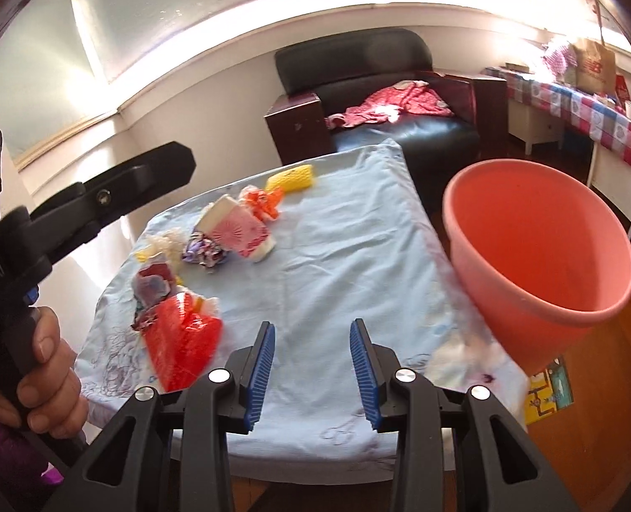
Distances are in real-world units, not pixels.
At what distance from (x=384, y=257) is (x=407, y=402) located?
18.7 centimetres

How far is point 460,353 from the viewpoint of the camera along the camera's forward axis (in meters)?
0.139

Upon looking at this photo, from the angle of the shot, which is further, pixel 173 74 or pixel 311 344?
pixel 173 74

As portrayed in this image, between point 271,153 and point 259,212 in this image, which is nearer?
point 259,212

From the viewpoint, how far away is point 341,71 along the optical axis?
102.0cm

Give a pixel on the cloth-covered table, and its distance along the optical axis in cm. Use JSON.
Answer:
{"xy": [344, 254], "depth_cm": 26.3}

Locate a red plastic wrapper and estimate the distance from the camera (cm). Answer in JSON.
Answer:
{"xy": [181, 341], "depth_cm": 18.8}

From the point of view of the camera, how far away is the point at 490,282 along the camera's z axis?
0.483 ft

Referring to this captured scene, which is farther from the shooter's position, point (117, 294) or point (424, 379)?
point (117, 294)

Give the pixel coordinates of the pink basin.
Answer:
(537, 254)

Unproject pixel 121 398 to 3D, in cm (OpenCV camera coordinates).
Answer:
(-20.2, 14.7, 18.0)

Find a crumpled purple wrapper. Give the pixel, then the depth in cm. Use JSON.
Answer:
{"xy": [204, 249], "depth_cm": 31.1}

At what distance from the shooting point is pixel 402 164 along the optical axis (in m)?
0.380

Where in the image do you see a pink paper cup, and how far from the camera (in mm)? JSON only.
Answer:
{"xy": [240, 229], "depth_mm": 280}

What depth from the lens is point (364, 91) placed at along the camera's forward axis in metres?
1.034

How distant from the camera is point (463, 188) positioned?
23.3 cm

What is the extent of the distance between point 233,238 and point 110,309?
0.262 m

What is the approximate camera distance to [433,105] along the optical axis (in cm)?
88.2

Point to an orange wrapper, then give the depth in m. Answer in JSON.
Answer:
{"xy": [263, 201], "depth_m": 0.336}

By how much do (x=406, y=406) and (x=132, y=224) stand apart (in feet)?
5.118

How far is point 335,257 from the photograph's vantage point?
26.5 centimetres

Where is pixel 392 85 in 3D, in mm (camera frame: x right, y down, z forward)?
(372, -822, 1004)

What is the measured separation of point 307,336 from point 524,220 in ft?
0.999
